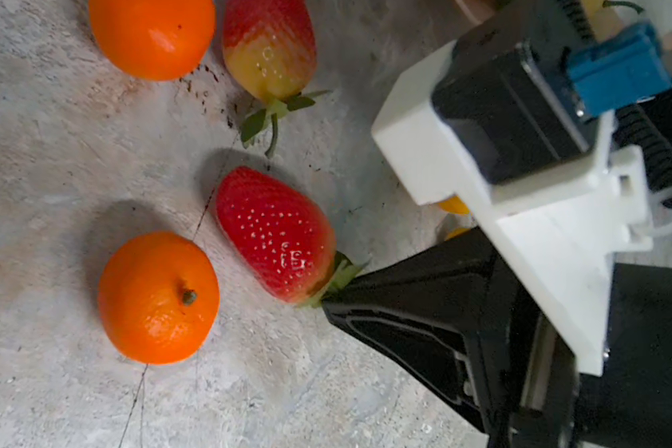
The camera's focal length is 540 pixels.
Q1. Is the red strawberry seen at 275,235 over 2 centimeters across? Reply YES or NO.
A1. YES

Q2. Taking the red strawberry seen at 275,235 as reference, does the tangerine seen at 152,13 lie to the right or left of it in the picture?
A2. left

Q3. With the paler strawberry seen at 267,25 as reference, answer right or left: where is the tangerine seen at 152,13 in the image?
A3. left

Q4. Up or down in the image: which way must the red strawberry seen at 275,235 move to reach the tangerine seen at 152,13?
A4. up

